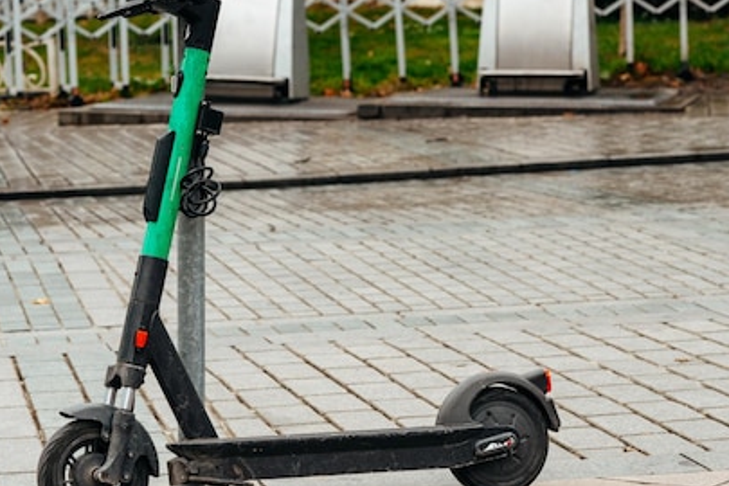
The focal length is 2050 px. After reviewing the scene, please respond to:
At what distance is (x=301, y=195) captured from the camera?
46.9ft

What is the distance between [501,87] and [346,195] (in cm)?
581

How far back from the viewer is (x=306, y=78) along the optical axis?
20.1 metres

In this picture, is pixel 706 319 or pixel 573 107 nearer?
pixel 706 319

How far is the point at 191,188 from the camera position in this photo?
586 cm

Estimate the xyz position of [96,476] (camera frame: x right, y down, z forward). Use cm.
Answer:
(-75, 65, 570)

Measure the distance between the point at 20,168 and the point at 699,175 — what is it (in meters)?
5.18

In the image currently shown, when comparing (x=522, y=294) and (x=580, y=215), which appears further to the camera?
(x=580, y=215)

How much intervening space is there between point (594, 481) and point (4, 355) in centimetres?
316

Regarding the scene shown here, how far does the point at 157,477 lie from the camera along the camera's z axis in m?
6.26

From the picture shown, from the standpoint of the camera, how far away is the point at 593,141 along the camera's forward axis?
16604 millimetres

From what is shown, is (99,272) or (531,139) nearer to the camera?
(99,272)

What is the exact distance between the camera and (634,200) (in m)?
13.4

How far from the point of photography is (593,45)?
1934 centimetres

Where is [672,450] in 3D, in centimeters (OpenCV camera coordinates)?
(100, 67, 664)

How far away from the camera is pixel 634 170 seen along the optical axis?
15215 millimetres

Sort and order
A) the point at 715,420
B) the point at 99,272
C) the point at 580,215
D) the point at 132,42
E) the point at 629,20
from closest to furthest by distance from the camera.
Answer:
the point at 715,420
the point at 99,272
the point at 580,215
the point at 629,20
the point at 132,42

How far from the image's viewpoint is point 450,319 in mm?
9252

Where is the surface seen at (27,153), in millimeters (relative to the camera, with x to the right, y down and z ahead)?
(-2766, -732, 16886)

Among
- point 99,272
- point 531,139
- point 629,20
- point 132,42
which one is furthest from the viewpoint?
point 132,42

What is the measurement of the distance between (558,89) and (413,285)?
9538 millimetres

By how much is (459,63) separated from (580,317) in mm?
13656

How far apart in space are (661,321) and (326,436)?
3515 mm
